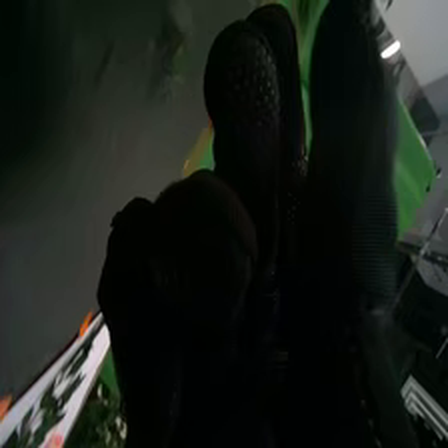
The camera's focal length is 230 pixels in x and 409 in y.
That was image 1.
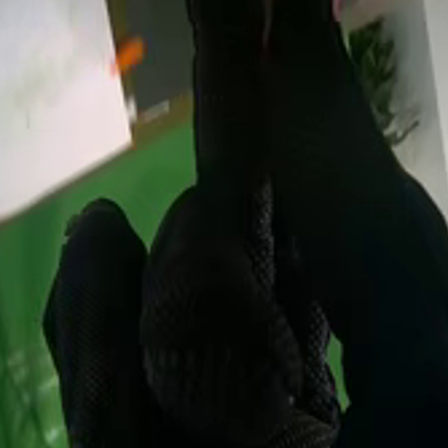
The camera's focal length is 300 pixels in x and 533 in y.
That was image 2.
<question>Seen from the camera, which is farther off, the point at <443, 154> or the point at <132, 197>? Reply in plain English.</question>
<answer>The point at <443, 154> is deeper.</answer>
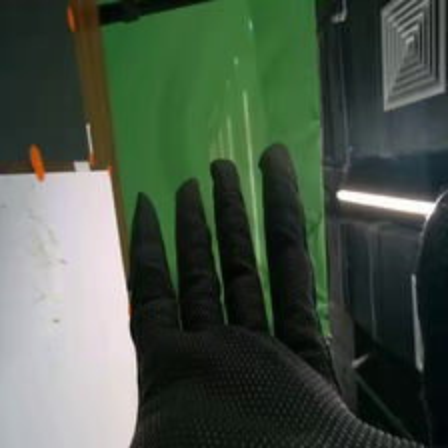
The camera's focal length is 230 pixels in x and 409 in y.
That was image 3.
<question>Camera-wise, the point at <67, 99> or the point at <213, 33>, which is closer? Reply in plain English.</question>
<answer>The point at <67, 99>, by the look of it.</answer>
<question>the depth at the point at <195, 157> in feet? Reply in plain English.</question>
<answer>Its depth is about 4.3ft.</answer>
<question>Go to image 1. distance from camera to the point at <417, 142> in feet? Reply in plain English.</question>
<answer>4.3ft.</answer>
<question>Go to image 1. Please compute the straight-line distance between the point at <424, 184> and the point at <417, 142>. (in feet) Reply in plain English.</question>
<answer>Around 0.5ft, point to point.</answer>
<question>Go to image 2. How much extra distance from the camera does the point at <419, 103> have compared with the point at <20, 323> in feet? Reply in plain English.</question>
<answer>Roughly 4.4ft farther from the camera.</answer>
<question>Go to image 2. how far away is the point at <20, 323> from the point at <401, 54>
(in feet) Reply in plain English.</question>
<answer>About 9.5ft.</answer>
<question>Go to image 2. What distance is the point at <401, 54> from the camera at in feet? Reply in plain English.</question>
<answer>Roughly 8.6ft from the viewpoint.</answer>
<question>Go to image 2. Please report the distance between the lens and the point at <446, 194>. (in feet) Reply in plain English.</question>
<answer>Its depth is about 8.6ft.</answer>
